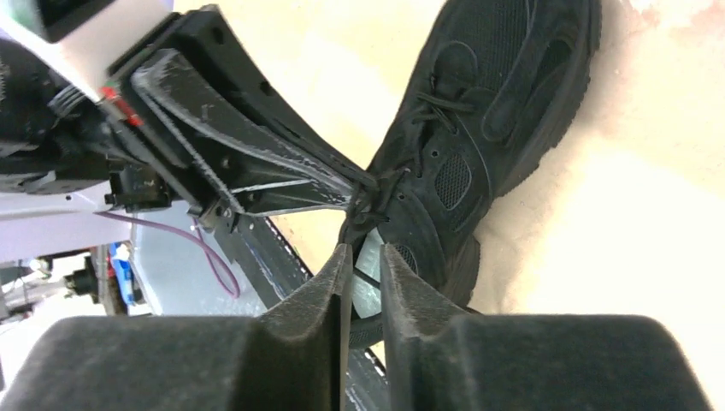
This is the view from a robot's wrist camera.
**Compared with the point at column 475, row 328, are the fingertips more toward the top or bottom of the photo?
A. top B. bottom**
A

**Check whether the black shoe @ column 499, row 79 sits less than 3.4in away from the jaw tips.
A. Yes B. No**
B

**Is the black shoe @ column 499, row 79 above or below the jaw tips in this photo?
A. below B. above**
B

